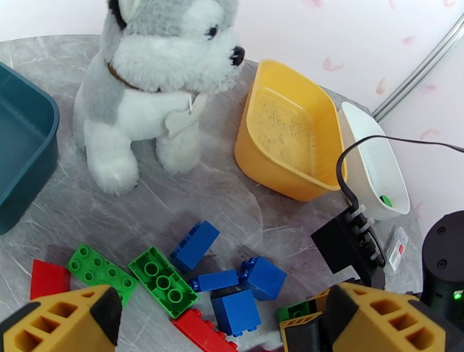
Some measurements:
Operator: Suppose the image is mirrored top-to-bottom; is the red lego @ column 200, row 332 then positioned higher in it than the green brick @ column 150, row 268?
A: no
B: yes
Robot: B
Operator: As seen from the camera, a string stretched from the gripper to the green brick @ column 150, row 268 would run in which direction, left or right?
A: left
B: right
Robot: A
